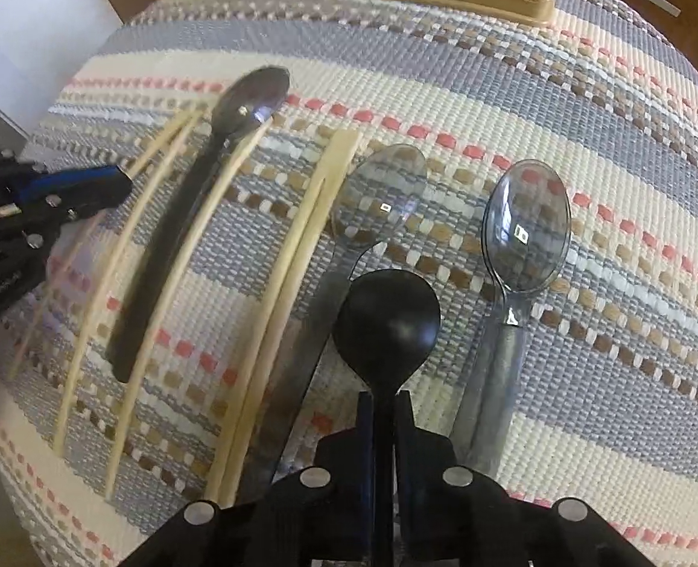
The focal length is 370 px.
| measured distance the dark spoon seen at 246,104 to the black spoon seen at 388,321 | 5 in |
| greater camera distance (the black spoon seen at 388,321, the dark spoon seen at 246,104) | the dark spoon |
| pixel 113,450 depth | 5 in |
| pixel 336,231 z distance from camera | 6 in |
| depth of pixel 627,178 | 5 in |
